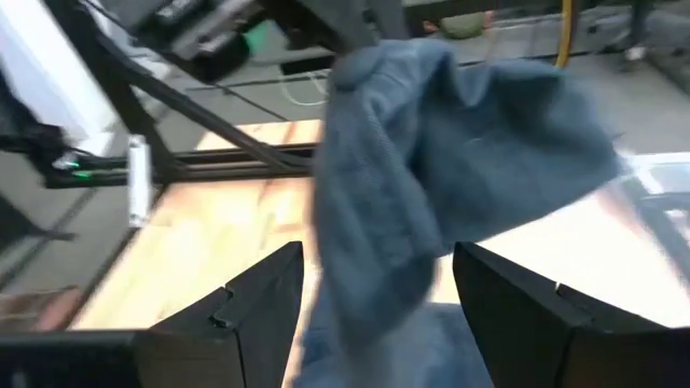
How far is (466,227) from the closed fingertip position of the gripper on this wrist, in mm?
34

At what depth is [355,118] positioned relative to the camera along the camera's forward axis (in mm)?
91

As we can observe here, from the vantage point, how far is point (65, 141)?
64.7cm

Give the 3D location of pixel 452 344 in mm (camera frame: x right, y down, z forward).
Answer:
(80, 119, 277)

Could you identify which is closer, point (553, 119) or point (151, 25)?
point (553, 119)

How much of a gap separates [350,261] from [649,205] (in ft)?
1.652

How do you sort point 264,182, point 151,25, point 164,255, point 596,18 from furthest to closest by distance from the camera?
point 596,18 > point 264,182 > point 164,255 > point 151,25

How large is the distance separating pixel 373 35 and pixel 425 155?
56mm

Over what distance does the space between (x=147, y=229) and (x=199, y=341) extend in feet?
1.967

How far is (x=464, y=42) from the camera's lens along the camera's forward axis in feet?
9.486

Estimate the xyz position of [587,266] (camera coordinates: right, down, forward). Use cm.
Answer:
(27.1, 8.3, 40.0)

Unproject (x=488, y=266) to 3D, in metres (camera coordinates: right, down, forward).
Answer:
(0.033, 0.018, 0.084)

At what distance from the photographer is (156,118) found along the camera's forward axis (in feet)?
1.835

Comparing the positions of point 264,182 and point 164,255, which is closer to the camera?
point 164,255

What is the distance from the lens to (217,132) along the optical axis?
54.8cm

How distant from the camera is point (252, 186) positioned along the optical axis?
23.51 inches

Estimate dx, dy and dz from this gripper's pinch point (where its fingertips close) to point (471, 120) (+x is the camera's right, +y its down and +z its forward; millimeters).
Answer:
(29, -43, 6)

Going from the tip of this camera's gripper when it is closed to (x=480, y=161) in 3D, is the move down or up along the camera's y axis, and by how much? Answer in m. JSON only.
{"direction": "up", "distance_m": 0.030}

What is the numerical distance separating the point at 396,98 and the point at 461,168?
0.038 m

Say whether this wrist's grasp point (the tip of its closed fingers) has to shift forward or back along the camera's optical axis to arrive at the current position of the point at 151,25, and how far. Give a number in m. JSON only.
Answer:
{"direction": "forward", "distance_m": 0.037}

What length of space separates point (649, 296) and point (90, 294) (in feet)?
2.236

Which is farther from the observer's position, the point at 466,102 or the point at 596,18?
the point at 596,18

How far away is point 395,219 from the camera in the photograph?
0.093 metres

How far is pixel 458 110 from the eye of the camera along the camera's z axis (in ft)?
0.370

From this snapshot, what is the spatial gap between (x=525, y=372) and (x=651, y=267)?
1.430 ft

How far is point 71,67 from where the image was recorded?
2.426m

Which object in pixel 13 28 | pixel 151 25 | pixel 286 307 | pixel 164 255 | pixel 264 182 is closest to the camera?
pixel 286 307
